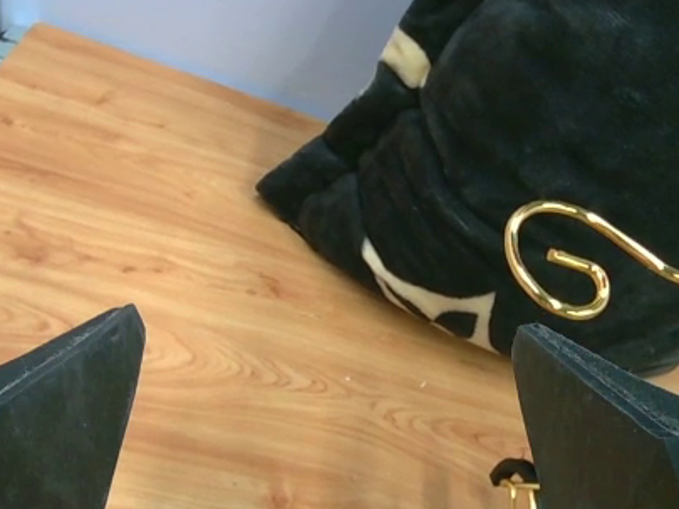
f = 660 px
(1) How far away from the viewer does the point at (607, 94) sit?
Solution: 367 millimetres
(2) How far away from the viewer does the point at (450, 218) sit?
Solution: 451 millimetres
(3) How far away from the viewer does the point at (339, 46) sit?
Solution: 645 millimetres
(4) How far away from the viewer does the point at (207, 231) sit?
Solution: 548 millimetres
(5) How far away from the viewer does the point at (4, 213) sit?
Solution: 489 millimetres
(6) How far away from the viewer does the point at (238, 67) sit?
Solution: 672 millimetres
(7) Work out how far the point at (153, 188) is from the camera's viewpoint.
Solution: 558 millimetres
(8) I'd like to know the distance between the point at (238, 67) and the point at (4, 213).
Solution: 287 millimetres
